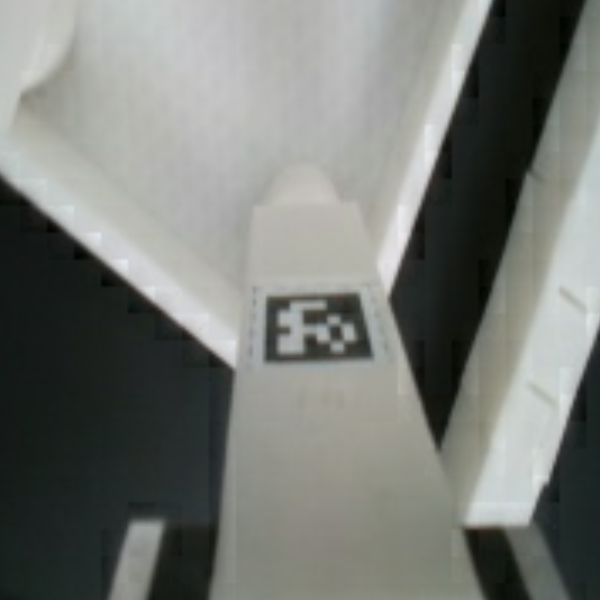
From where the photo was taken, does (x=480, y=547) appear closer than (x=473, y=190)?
Yes

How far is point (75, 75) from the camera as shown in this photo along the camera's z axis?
181mm

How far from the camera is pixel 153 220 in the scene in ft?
0.617

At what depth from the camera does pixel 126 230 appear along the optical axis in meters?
0.170

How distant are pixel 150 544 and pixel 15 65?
103 millimetres

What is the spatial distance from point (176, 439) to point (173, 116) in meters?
0.071

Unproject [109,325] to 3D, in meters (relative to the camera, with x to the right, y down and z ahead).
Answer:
(-0.071, 0.005, 0.199)

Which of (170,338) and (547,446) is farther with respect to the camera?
(170,338)

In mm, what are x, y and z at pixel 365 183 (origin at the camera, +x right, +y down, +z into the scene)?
(24, -23, 190)

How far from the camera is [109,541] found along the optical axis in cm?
21.4

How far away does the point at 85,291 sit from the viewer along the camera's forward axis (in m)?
0.196

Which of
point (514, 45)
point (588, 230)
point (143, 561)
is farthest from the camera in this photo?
point (514, 45)

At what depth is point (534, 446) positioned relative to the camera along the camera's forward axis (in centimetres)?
18.0

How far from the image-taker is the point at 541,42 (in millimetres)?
188

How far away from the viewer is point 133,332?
0.200m

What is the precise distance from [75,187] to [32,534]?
92 mm

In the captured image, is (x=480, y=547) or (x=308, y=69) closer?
(x=480, y=547)

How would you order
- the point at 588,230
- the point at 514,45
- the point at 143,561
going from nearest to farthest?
the point at 143,561, the point at 588,230, the point at 514,45

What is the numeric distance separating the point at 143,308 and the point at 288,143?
0.064 m

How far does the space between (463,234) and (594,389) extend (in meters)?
0.065

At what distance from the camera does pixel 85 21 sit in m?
0.178

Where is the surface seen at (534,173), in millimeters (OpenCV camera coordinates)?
(84, -26, 192)

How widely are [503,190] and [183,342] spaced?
0.123m
